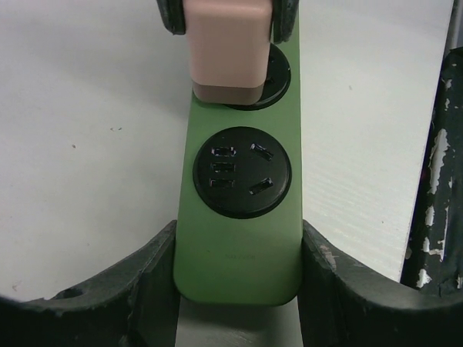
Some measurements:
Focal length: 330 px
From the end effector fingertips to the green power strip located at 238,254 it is 1.3 inches.
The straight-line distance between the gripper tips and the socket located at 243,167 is 1.4 inches.
